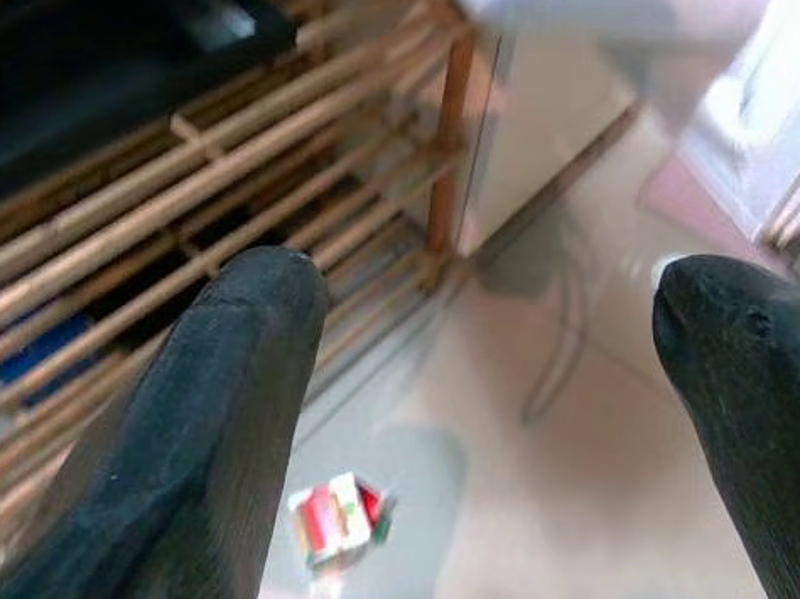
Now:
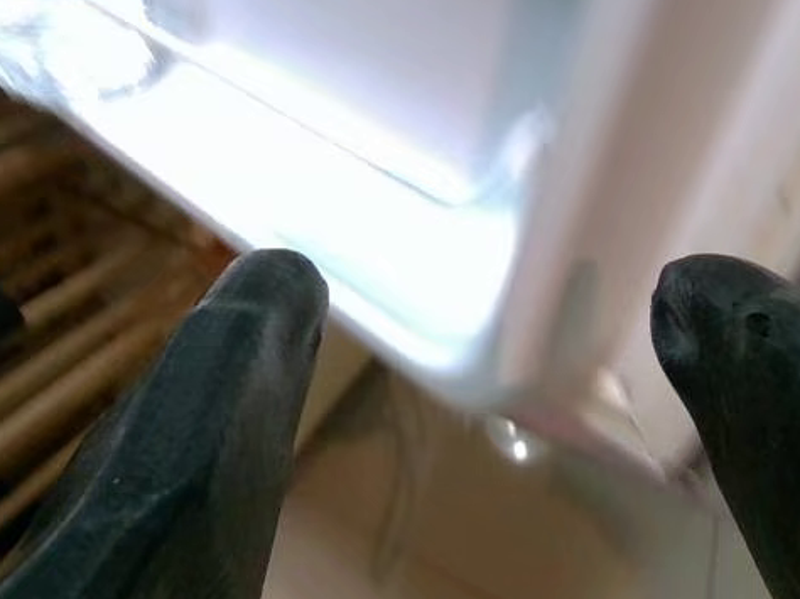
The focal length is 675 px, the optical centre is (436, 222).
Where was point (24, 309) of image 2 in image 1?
[297, 28]
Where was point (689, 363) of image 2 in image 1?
on the gripper
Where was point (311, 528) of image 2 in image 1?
[503, 301]
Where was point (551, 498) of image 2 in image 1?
hidden
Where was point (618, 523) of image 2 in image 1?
out of view
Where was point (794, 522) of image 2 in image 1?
on the gripper
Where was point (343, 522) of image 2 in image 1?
[533, 300]
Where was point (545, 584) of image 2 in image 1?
hidden
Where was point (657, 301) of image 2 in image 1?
on the gripper
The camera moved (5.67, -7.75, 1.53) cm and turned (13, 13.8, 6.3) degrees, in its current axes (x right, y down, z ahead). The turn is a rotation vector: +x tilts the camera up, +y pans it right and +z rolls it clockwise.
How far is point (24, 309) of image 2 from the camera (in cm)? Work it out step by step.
Match in image 1: (297, 28)
Lens distortion: small
Corrected for the turn = (297, 28) rotated by (-13, -13.8, -6.3) degrees = (110, 203)
Disparity in y = 203 − 309 = -106 px
Pixels from centre = 203 − 222 = -19 px
Depth = (focal length × move down − pixels from centre × move ahead) ÷ disparity = (675 × (-7.75) − (-19) × 1.53) ÷ (-106) = (-5231.25 − (-29.07)) ÷ (-106) = -5202.18 ÷ (-106) = 49.1 cm
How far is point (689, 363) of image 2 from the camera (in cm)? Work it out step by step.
Match in image 1: it moves with the camera, so can't triangulate
Depth by eye ≈ 9.1 cm
